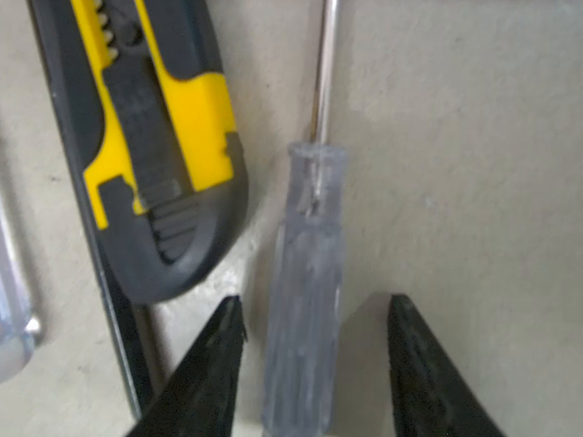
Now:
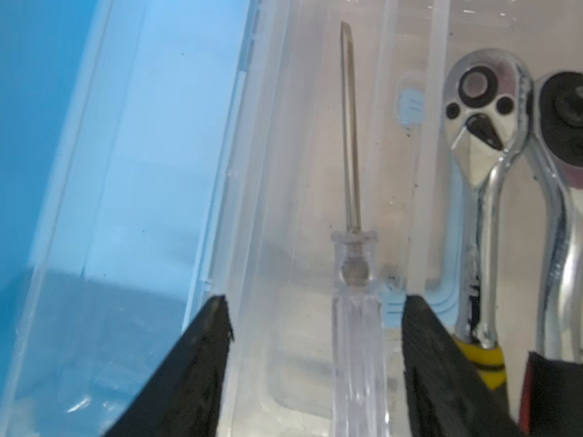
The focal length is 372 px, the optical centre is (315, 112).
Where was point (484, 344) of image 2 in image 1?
moved
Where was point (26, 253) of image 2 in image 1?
out of view
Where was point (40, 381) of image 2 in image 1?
out of view
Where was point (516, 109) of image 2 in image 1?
out of view
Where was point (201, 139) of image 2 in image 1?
out of view
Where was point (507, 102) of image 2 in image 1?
out of view
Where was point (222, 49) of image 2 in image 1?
out of view
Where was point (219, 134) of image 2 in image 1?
out of view
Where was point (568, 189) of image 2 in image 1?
out of view
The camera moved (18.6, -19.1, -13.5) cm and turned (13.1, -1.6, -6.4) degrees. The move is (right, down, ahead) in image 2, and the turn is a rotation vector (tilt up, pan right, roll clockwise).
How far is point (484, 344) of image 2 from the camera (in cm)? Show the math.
In image 1: it moved, so can't triangulate
Depth by eye ~ 10.7 cm
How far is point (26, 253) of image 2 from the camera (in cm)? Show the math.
In image 1: out of view, so can't triangulate
Depth by eye ~ 24.6 cm
